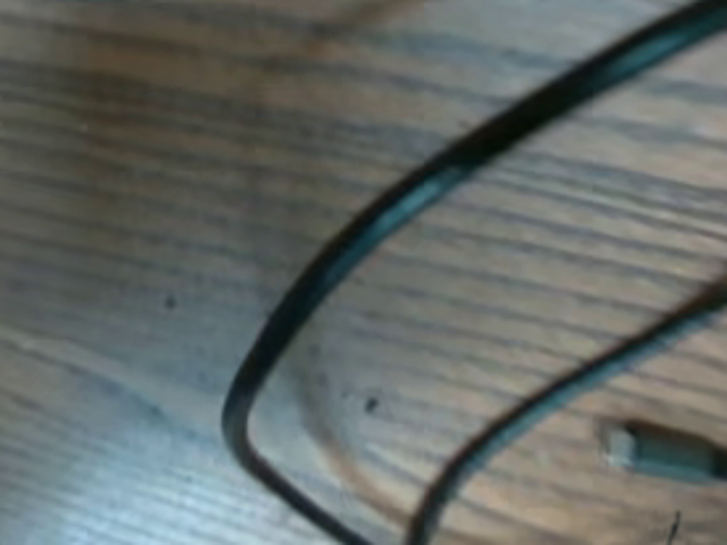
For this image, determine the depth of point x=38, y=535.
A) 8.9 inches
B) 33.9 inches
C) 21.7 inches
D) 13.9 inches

A

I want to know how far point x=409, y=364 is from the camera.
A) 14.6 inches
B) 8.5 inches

B

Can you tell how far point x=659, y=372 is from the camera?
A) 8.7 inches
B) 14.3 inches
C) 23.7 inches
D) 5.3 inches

A

